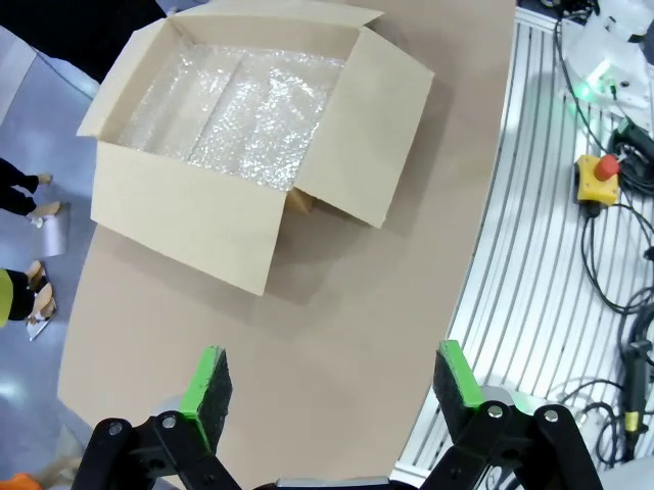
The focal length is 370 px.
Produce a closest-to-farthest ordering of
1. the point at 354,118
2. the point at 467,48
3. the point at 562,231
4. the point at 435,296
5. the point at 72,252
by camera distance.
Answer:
the point at 354,118
the point at 435,296
the point at 467,48
the point at 562,231
the point at 72,252

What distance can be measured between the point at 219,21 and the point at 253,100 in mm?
155

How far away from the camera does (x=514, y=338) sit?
0.556 m

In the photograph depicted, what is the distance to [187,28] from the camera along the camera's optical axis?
54.2 cm

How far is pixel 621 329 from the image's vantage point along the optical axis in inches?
20.24

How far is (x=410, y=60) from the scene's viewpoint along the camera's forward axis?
451 millimetres

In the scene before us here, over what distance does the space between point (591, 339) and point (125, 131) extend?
2.921ft

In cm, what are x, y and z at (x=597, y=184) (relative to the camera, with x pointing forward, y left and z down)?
(51.3, -46.8, -11.5)

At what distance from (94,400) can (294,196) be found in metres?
0.499

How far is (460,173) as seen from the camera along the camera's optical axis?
477mm

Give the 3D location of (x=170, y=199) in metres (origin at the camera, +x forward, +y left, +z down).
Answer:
(0.461, 0.208, -0.068)

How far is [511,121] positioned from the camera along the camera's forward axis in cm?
61.6

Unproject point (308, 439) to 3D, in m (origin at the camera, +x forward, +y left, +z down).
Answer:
(0.453, 0.025, 0.254)

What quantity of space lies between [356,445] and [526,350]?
1.083 ft

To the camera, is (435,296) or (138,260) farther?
(138,260)

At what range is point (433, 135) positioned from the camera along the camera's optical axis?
492 millimetres

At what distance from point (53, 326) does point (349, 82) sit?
6.605ft

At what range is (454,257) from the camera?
0.461m

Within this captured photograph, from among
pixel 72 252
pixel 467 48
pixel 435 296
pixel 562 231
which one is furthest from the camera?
pixel 72 252

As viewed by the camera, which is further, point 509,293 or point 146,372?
point 509,293

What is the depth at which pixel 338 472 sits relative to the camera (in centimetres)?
43.8

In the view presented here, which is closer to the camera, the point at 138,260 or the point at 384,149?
the point at 384,149

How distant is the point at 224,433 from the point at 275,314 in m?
0.193
